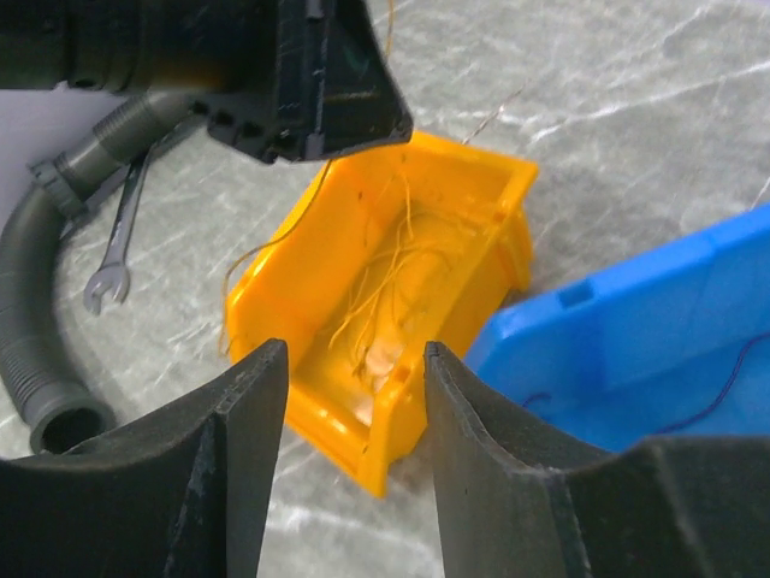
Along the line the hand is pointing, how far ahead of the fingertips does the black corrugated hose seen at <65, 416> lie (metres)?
0.08
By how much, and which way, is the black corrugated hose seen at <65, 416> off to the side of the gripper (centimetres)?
left by 21
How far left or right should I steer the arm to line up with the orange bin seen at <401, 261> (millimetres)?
right by 23
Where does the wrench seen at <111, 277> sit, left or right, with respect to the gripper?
left
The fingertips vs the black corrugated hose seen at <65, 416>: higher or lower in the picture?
higher
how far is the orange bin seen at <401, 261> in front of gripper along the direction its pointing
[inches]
6
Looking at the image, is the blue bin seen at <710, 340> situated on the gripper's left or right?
right
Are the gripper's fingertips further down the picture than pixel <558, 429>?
no
